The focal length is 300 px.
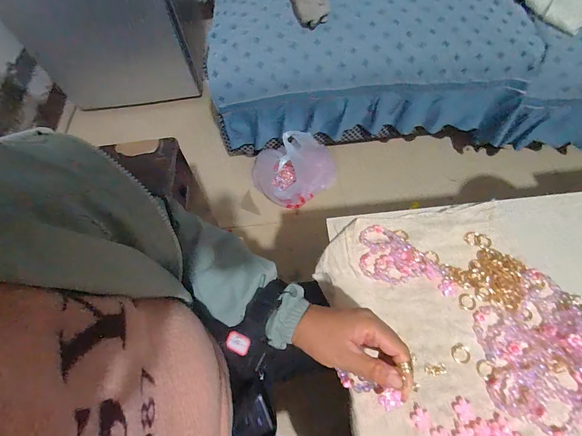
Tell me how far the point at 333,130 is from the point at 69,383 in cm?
95.8

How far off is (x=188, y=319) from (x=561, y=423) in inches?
17.67

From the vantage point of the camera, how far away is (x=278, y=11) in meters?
0.81

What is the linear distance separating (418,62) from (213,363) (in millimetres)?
859

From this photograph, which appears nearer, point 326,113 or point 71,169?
point 71,169

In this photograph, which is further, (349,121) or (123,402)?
(349,121)

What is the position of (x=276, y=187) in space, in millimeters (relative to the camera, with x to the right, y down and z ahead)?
(-51, -111, 1070)

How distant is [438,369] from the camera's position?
0.39 m

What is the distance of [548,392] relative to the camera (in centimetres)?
36.8

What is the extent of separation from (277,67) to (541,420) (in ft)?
2.78

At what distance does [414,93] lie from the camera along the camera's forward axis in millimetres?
861

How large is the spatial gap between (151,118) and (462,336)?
1.38 meters

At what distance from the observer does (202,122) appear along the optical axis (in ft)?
4.29

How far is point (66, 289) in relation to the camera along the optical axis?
0.619 feet

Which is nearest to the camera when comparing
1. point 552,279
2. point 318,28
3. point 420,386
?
point 420,386

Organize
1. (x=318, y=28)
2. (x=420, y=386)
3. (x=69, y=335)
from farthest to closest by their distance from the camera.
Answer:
(x=318, y=28), (x=420, y=386), (x=69, y=335)

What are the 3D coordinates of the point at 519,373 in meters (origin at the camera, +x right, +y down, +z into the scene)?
(0.286, 0.194, 0.377)

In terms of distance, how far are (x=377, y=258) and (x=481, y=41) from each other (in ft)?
2.35

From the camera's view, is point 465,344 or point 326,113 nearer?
point 465,344

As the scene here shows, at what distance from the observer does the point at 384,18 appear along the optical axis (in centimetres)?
79.9

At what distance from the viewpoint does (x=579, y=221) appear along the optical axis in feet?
1.56

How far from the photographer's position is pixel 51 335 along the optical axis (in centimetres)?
17.2

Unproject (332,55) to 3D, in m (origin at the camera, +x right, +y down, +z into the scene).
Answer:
(0.109, -0.423, 0.783)
